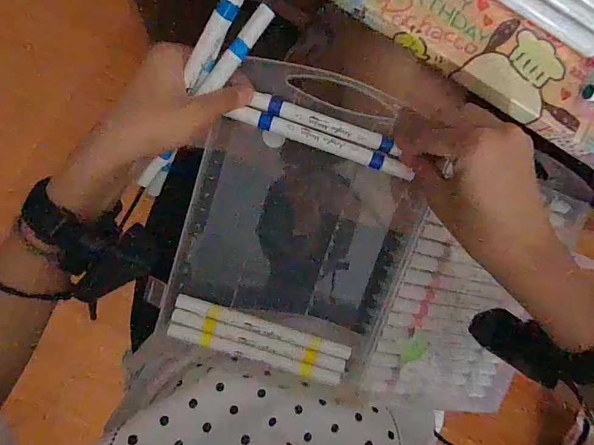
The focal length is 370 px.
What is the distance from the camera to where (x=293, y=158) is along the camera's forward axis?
12.64 inches

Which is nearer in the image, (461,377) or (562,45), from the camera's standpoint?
(562,45)

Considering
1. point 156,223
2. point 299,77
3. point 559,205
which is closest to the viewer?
point 299,77

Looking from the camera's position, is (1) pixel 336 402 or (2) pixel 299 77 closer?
(2) pixel 299 77

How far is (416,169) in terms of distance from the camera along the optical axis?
0.298 metres

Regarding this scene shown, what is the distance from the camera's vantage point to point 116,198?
286mm

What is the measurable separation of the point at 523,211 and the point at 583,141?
0.095 metres

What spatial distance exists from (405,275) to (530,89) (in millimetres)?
171

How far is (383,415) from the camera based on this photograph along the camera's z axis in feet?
1.116

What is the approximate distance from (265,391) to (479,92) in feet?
0.966

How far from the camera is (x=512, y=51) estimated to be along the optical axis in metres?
0.264

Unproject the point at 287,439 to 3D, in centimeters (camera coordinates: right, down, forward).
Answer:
(-0.8, 18.1, 30.7)

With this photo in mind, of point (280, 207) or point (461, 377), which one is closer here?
point (280, 207)

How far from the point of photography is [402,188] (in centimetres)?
30.7

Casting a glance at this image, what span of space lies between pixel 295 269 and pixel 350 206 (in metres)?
0.076

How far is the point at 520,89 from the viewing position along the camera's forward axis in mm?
266

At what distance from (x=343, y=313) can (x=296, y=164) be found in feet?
0.469

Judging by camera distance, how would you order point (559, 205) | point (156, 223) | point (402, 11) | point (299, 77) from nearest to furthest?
point (402, 11) < point (299, 77) < point (156, 223) < point (559, 205)

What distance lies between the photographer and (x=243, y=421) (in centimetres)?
30.8

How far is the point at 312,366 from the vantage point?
33.7 centimetres

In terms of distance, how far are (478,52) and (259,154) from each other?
18.0cm

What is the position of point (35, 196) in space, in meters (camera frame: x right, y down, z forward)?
(-0.175, -0.018, 0.247)

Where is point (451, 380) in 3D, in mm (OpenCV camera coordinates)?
(159, 163, 380)
